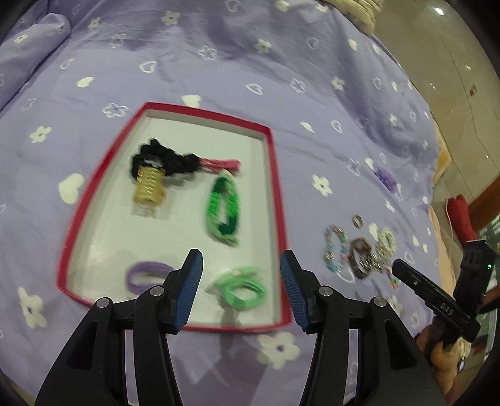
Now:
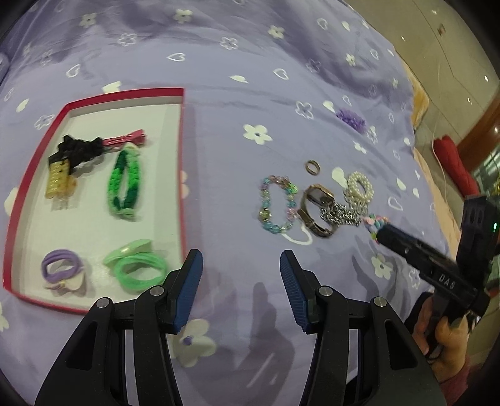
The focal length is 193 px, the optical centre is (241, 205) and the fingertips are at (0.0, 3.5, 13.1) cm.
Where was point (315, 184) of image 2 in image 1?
[360, 236]
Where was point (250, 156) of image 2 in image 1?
[317, 206]
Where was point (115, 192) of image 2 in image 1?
[217, 216]
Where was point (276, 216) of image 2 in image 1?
[335, 259]
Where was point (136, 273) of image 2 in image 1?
[239, 293]
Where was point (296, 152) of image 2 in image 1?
[348, 206]
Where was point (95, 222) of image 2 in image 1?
[191, 240]
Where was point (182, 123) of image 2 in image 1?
[275, 165]
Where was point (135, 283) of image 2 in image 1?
[239, 302]
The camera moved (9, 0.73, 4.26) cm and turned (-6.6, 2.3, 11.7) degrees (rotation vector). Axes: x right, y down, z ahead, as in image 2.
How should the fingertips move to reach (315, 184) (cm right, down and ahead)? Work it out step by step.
Same point in image 1: (360, 236)
Lens distortion: too large to triangulate
Estimated depth ≈ 22.6 cm
Right of the camera ≈ 9.2 cm
Down from the camera ≈ -2.6 cm
From the fingertips = (right, down, depth) − fingertips = (9.2, -2.6, 22.6) − (0.0, 3.5, 13.1) = (9.2, -6.1, 9.5) cm
Between the fingers? no
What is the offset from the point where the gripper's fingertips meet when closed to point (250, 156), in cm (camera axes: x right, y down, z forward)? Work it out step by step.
Same point in image 1: (317, 206)
Lens distortion: too large to triangulate
Estimated depth ≈ 23.8 cm
Right of the camera ≈ 1.1 cm
Down from the camera ≈ -6.2 cm
From the fingertips = (right, down, depth) − fingertips = (1.1, -6.2, 23.8) − (0.0, 3.5, 13.1) = (1.1, -9.7, 10.7) cm
Between the fingers? no
